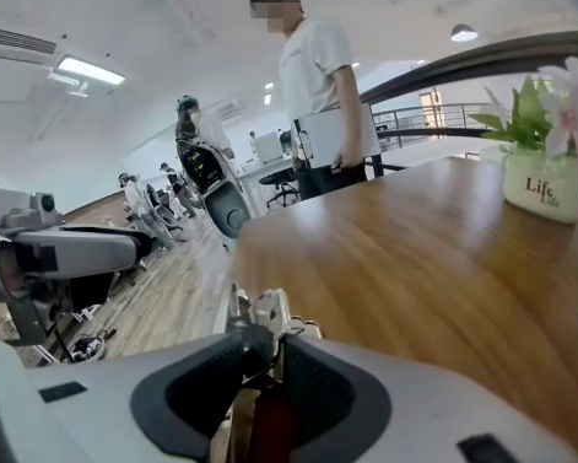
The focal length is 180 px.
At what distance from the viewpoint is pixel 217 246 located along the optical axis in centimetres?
239.1

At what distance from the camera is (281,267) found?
8.79 inches

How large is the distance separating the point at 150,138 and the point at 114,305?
3427 millimetres

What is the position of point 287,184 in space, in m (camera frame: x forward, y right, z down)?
(3.226, -0.013, -0.824)

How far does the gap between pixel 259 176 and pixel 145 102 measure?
3.55 metres

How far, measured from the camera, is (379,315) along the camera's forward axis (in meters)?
0.13

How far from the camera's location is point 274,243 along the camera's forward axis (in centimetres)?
28.3

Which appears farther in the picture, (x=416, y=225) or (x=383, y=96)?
(x=383, y=96)

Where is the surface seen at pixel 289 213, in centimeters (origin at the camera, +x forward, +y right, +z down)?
(38.6, 0.0, -3.9)

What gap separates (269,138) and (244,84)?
2470mm

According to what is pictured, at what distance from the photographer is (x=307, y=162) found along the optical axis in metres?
0.77

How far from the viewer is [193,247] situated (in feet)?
8.65

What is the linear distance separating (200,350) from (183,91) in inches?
174.33

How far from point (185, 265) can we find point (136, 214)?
1.55 metres

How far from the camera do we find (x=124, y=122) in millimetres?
2714

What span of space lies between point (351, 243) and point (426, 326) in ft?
0.42

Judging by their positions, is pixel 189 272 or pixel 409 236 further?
pixel 189 272

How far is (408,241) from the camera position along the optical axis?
0.643 ft

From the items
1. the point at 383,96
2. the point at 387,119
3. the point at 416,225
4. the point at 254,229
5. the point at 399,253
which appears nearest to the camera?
the point at 399,253

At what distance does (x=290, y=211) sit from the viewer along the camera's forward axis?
1.284ft

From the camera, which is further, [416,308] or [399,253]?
[399,253]

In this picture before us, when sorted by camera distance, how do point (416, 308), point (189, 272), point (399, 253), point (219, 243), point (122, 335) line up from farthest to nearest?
1. point (219, 243)
2. point (189, 272)
3. point (122, 335)
4. point (399, 253)
5. point (416, 308)

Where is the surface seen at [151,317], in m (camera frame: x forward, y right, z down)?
(1.321, -1.260, 0.800)
